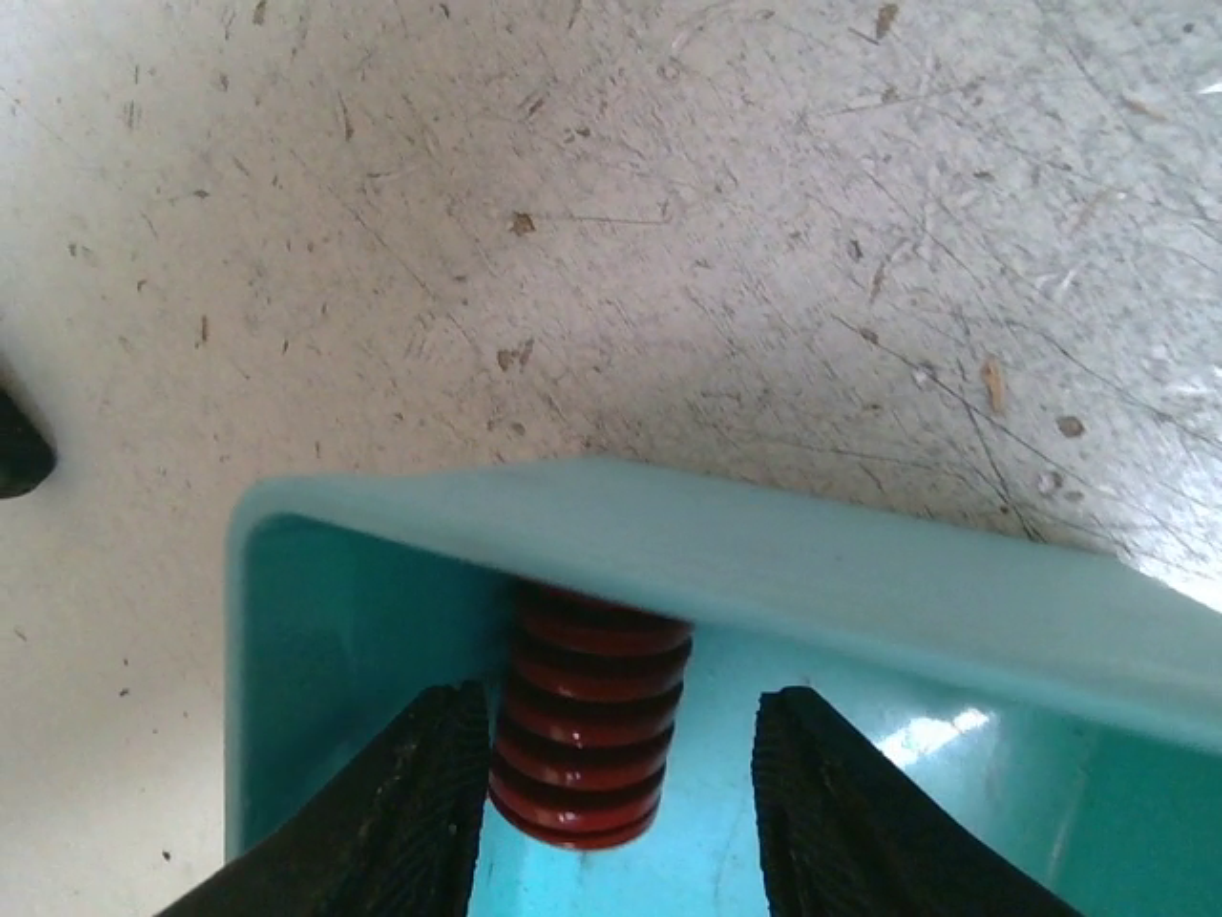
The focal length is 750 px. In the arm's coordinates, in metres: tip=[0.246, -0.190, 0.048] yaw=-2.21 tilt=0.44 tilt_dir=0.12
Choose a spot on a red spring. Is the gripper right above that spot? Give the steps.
Red spring: at (596, 679)
Going straight down, the gripper lands at: (644, 707)
Gap right in the picture ≈ -0.006 m
Gap up in the picture ≈ 0.004 m
Picture right, in the arm's axes = (cos(yaw), sin(yaw)) = (cos(-2.21), sin(-2.21)) = (-0.597, -0.803)
Picture up, in the arm's axes = (-sin(yaw), cos(yaw)) = (0.803, -0.597)
Move = gap right × picture right + gap up × picture up = -0.006 × (-0.597, -0.803) + 0.004 × (0.803, -0.597) = (0.007, 0.002) m
Target = tip + move = (0.246, -0.190) + (0.007, 0.002) = (0.253, -0.188) m
Length of the move = √(0.007² + 0.002²) = 0.007 m
Lined up (within 0.02 m)? 0.007 < 0.02, so yes
